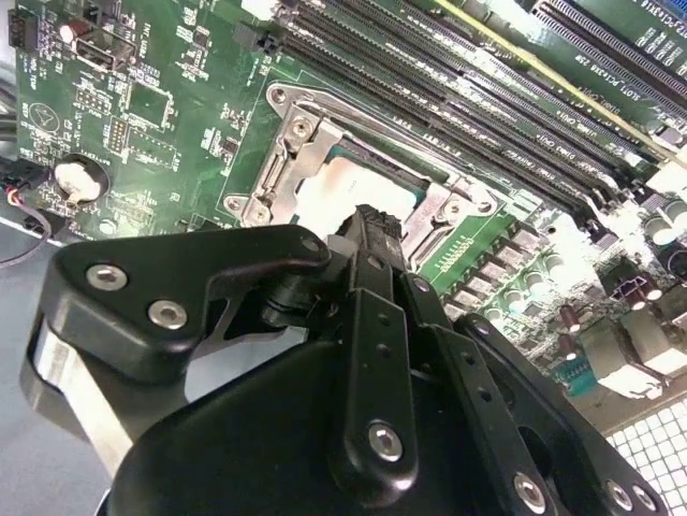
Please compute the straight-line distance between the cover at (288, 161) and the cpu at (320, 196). About 1.9 centimetres.
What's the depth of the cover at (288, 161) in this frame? About 17.0 centimetres.
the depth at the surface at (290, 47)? About 14.4 centimetres.
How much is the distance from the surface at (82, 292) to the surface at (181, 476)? About 3.2 centimetres.
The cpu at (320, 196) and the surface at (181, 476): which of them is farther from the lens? The cpu at (320, 196).
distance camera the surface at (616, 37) About 12.6 centimetres.
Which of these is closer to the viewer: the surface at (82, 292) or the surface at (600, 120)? The surface at (82, 292).
